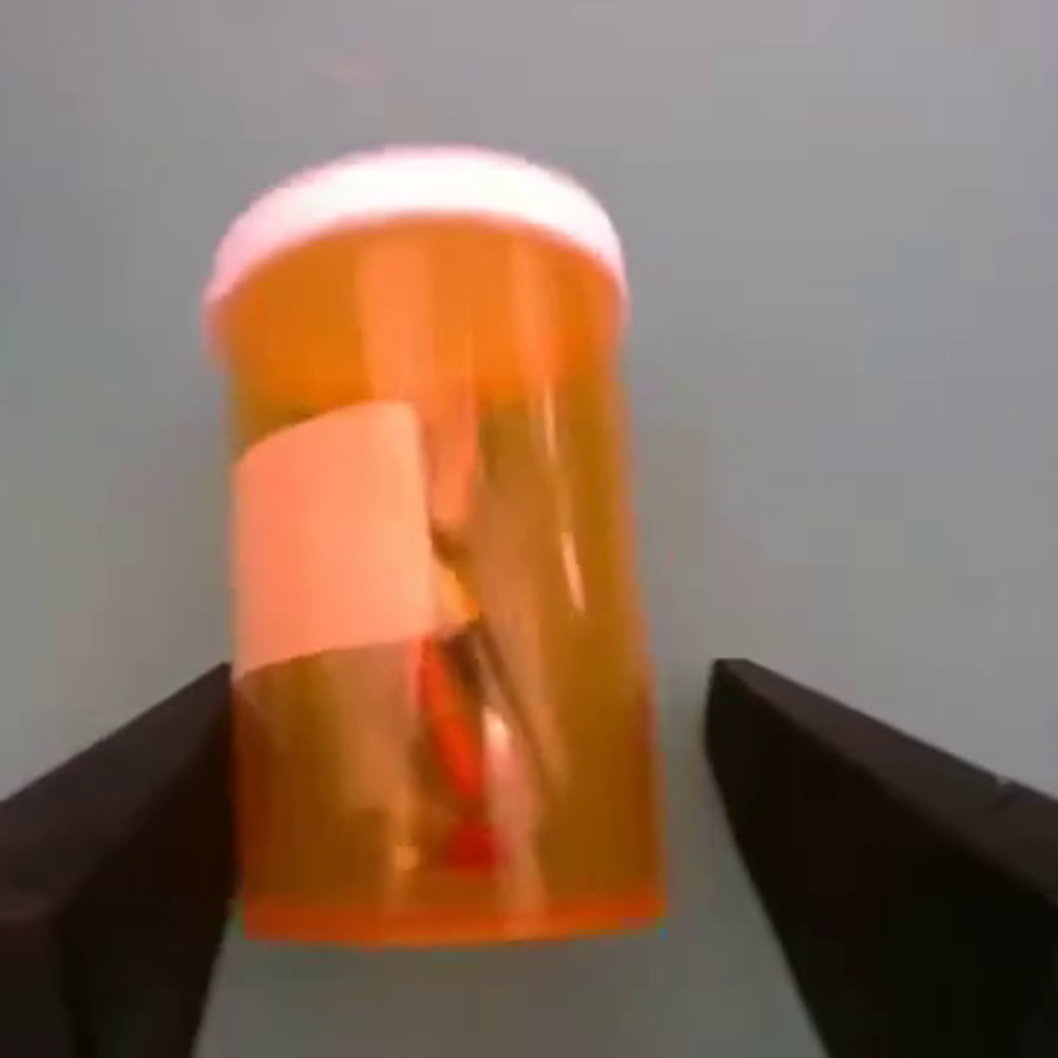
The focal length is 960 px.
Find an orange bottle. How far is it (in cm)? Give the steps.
Location: (448, 774)
Edge pixels: (408, 151), (456, 941)
Span in pixels = √((456 - 408)² + (941 - 151)²) = 791 px
Real span ≈ 7.0 cm
Distance from the camera = focal length · real span / span in pixels = 960 · 7.0 / 791 = 8.5 cm
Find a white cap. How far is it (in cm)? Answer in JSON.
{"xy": [401, 180], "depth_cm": 8.9}
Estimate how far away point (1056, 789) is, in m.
0.11
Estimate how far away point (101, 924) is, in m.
0.06
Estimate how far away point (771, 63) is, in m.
0.15
